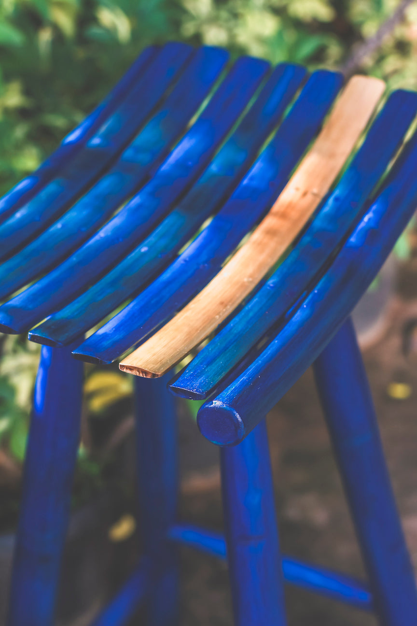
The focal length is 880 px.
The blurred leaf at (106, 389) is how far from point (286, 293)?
approximately 29.1 in
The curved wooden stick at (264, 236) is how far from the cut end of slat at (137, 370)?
approximately 7.6 in
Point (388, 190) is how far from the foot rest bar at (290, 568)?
approximately 18.8 in
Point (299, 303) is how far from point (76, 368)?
approximately 9.8 in
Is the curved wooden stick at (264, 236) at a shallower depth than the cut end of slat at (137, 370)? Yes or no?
no
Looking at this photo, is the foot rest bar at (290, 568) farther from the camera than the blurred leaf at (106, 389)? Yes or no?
no
